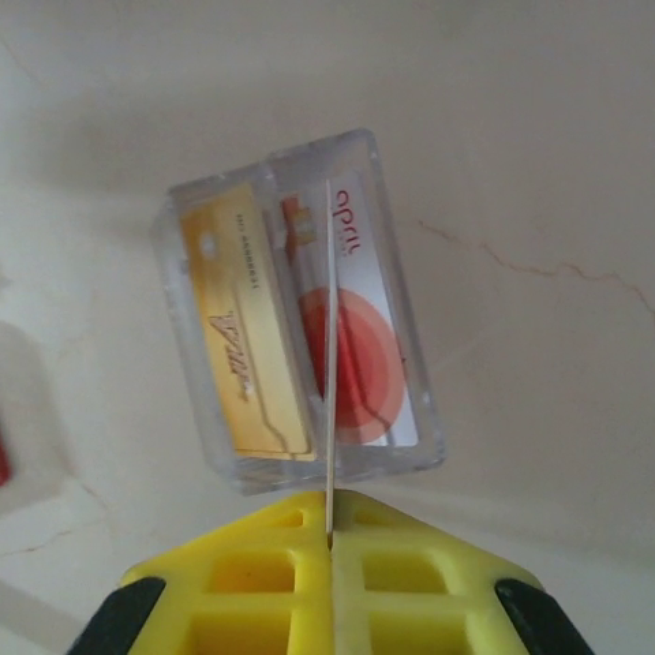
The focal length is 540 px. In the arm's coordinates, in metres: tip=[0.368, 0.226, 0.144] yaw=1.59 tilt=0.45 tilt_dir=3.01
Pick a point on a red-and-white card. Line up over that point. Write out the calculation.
Red-and-white card: pixel (369, 350)
Spot straight below the gripper: (311, 426)
Gap right in the picture ~ 0.017 m
Gap up in the picture ~ 0.025 m
Picture right, in the arm's axes = (cos(yaw), sin(yaw)) = (cos(1.59), sin(1.59)) = (-0.019, 1.000)
Picture up, in the arm's axes = (-sin(yaw), cos(yaw)) = (-1.000, -0.019)
Move = gap right * picture right + gap up * picture up = 0.017 * (-0.019, 1.000) + 0.025 * (-1.000, -0.019) = (-0.025, 0.017) m
New position = tip + move = (0.368, 0.226) + (-0.025, 0.017) = (0.343, 0.243) m
Distance to move = sqrt((-0.025)**2 + 0.017**2) = 0.030 m
Lined up before the move (within 0.02 m)? 0.030 >= 0.02, so no
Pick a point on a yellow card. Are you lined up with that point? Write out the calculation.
Yellow card: pixel (239, 340)
Spot straight below the gripper: (311, 426)
Gap right in the picture ~ -0.024 m
Gap up in the picture ~ 0.026 m
Picture right, in the arm's axes = (cos(yaw), sin(yaw)) = (cos(1.59), sin(1.59)) = (-0.019, 1.000)
Picture up, in the arm's axes = (-sin(yaw), cos(yaw)) = (-1.000, -0.019)
Move = gap right * picture right + gap up * picture up = -0.024 * (-0.019, 1.000) + 0.026 * (-1.000, -0.019) = (-0.026, -0.024) m
New position = tip + move = (0.368, 0.226) + (-0.026, -0.024) = (0.342, 0.202) m
Distance to move = sqrt((-0.026)**2 + (-0.024)**2) = 0.035 m
Lined up (within 0.02 m)? 0.035 >= 0.02, so no
